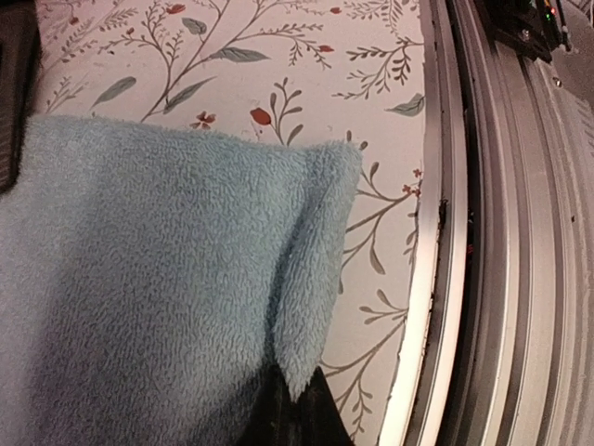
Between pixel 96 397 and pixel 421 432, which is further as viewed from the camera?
pixel 421 432

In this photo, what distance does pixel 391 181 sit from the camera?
0.131 m

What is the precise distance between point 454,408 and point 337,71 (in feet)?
0.568

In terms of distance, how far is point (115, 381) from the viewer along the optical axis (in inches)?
3.29

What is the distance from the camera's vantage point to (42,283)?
92mm

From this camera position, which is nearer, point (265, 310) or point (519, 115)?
point (265, 310)

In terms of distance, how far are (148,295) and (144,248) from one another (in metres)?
0.016

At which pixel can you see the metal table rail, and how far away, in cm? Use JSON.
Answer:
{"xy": [482, 232], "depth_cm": 14.0}

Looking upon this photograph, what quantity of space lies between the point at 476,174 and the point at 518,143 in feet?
0.124

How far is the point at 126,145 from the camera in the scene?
113mm

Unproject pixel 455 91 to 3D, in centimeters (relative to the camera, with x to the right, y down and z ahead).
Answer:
(9.6, -7.6, 16.1)

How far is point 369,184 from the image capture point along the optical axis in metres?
0.129

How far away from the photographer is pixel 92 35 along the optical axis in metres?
0.148

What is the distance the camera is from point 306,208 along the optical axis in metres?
0.112

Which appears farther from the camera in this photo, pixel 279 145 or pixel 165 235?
pixel 279 145

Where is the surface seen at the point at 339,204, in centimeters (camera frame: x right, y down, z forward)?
(1.6, -0.5, 11.5)

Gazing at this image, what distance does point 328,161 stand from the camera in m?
0.122

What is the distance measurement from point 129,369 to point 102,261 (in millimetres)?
39
